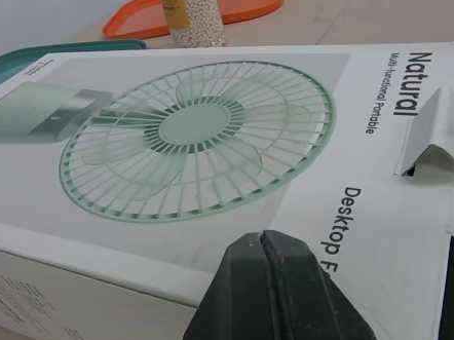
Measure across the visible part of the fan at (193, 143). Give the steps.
Actual size: about 10.9 cm
Edge pixels: (61, 179), (333, 105)
Size in the image = sqrt((333 - 61)^2 + (179 - 105)^2) = 282 px
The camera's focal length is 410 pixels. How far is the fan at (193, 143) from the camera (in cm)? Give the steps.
Depth = focal length * actual size / size in the image = 410 * 10.9 / 282 = 15.8 cm
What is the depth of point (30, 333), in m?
0.206
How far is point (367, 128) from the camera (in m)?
0.143
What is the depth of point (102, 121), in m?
0.181
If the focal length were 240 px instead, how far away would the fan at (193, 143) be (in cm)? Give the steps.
Depth = focal length * actual size / size in the image = 240 * 10.9 / 282 = 9.3 cm
